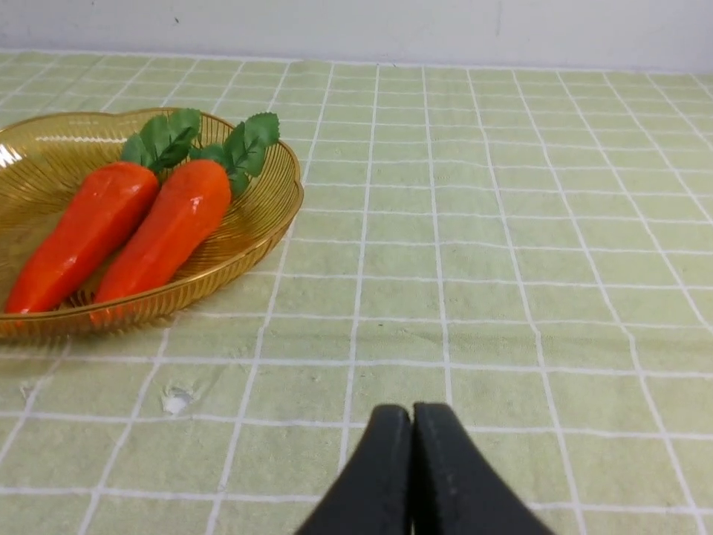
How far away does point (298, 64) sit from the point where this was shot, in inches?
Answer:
Its depth is about 28.5in.
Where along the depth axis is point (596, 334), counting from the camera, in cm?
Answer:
It's roughly 36.3cm from the lens.
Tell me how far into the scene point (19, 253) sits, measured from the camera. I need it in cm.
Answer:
It's 42.3cm away.
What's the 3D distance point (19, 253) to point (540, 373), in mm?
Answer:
Close to 316mm.
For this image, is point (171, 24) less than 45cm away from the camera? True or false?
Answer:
False
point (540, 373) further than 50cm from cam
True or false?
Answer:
False
